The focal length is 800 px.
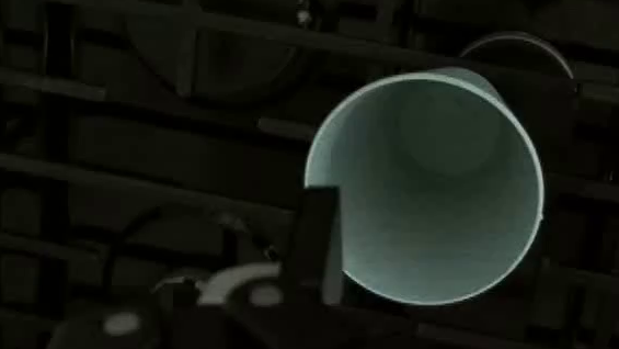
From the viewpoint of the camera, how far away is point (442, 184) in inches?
16.07

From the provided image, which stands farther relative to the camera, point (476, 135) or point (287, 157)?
point (287, 157)

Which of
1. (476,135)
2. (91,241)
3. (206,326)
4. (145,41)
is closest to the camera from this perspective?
(206,326)

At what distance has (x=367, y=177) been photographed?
0.36 metres

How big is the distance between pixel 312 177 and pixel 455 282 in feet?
0.23

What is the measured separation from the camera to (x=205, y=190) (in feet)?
1.55

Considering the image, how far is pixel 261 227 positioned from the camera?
50.9 cm

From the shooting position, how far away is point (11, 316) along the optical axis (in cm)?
55.3

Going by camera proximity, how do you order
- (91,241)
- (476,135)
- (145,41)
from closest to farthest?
1. (476,135)
2. (145,41)
3. (91,241)

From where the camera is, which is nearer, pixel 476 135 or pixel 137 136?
pixel 476 135

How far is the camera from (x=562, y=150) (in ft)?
1.43

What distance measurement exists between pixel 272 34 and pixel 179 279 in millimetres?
189

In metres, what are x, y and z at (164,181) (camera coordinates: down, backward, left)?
(0.004, -0.487, 0.084)

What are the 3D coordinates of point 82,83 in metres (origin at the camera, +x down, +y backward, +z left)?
(-0.051, -0.466, 0.125)

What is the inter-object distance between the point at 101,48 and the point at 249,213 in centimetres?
13.8

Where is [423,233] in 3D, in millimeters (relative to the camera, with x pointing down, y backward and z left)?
(26, -349, -50)

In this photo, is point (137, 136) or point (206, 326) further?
point (137, 136)

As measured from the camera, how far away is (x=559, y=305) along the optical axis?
1.543ft

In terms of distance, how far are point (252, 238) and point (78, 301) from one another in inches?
5.14

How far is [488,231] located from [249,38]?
204 mm

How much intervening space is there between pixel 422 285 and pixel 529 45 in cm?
18.5

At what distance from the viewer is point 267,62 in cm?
47.3

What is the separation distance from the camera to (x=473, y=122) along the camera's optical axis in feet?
1.35
